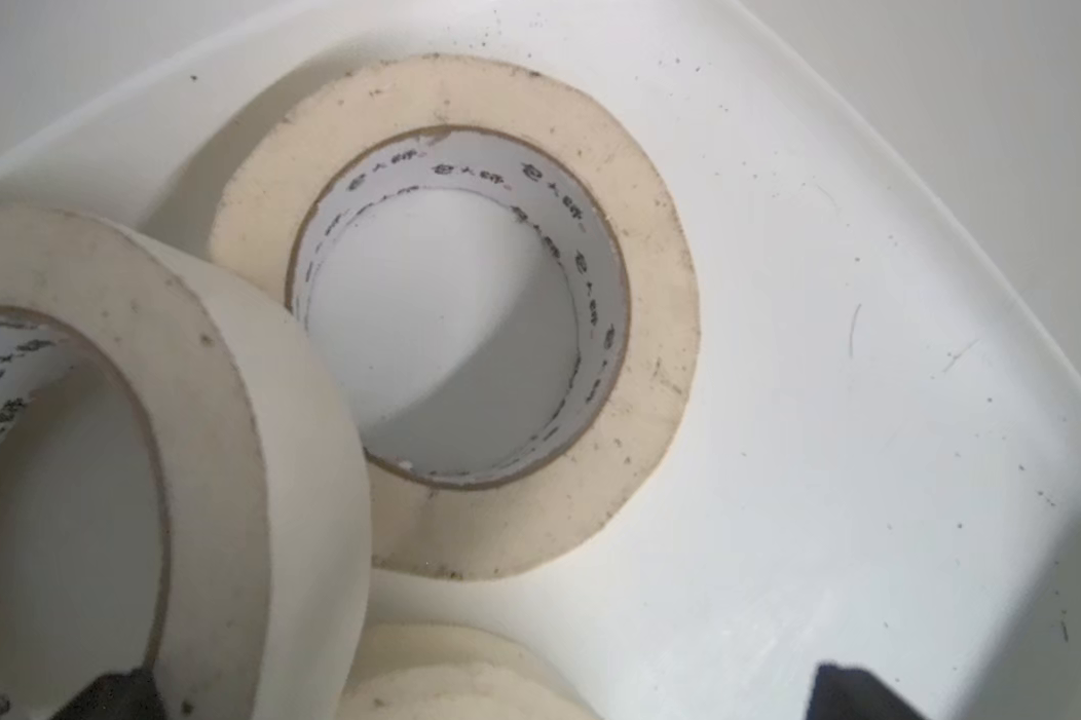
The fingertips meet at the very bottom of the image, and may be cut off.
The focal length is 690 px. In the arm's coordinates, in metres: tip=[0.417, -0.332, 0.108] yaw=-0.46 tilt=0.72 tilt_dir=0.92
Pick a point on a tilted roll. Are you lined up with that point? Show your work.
Tilted roll: pixel (0, 510)
Where the gripper would land if lowered vertically: (427, 617)
Gap right in the picture ≈ -0.098 m
Gap up in the picture ≈ 0.022 m
Picture right, in the arm's axes = (cos(yaw), sin(yaw)) = (cos(-0.46), sin(-0.46)) = (0.896, -0.444)
Picture up, in the arm's axes = (-sin(yaw), cos(yaw)) = (0.444, 0.896)
Move = gap right · picture right + gap up · picture up = -0.098 · (0.896, -0.444) + 0.022 · (0.444, 0.896) = (-0.078, 0.063) m
Goal = tip + move = (0.417, -0.332) + (-0.078, 0.063) = (0.339, -0.269) m
Distance to move = √((-0.078)² + 0.063²) = 0.100 m
Lined up (within 0.02 m)? 0.100 ≥ 0.02, so no
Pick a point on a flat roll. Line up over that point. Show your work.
Flat roll: pixel (451, 316)
Where the gripper would land if lowered vertically: (427, 617)
Gap right in the picture ≈ 0.008 m
Gap up in the picture ≈ 0.071 m
Picture right, in the arm's axes = (cos(yaw), sin(yaw)) = (cos(-0.46), sin(-0.46)) = (0.896, -0.444)
Picture up, in the arm's axes = (-sin(yaw), cos(yaw)) = (0.444, 0.896)
Move = gap right · picture right + gap up · picture up = 0.008 · (0.896, -0.444) + 0.071 · (0.444, 0.896) = (0.039, 0.060) m
Goal = tip + move = (0.417, -0.332) + (0.039, 0.060) = (0.456, -0.272) m
Distance to move = √(0.039² + 0.060²) = 0.072 m
Lined up already (within 0.02 m)? 0.072 ≥ 0.02, so no
